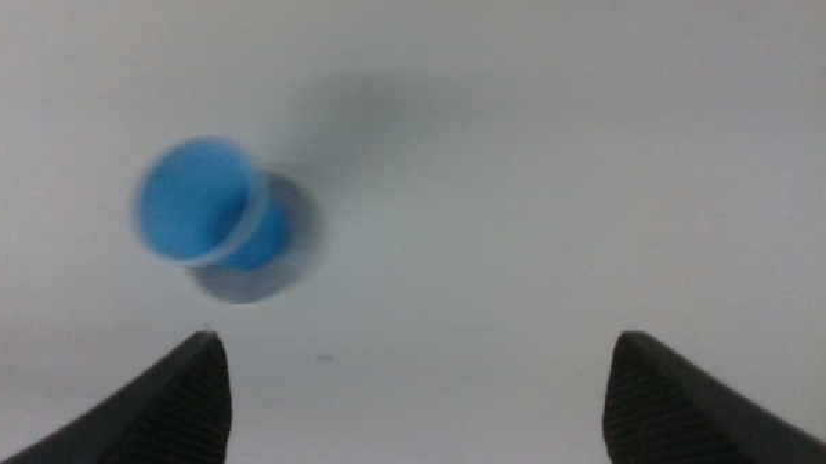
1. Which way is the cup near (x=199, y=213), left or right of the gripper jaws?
left
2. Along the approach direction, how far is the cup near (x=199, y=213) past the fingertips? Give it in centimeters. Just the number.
24.2
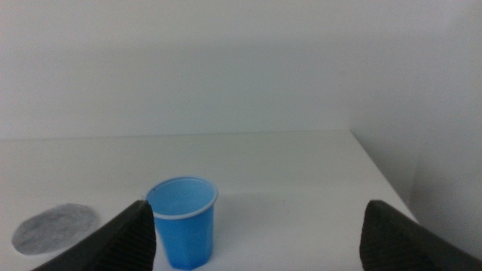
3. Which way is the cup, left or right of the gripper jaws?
left
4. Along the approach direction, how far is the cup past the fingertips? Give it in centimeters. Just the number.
16.3
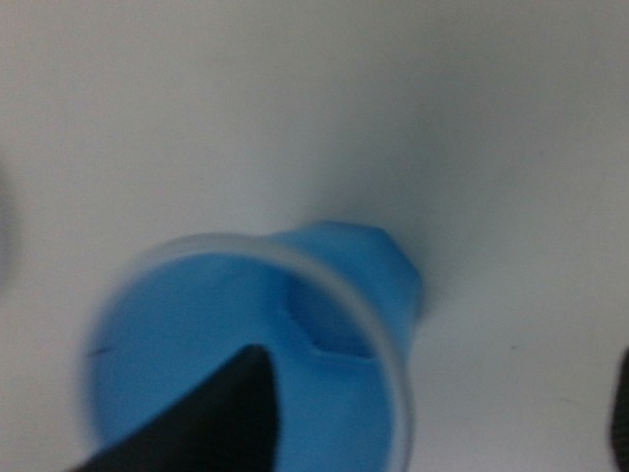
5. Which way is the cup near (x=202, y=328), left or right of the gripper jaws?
left
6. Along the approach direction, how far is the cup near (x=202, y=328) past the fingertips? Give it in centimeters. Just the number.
3.9
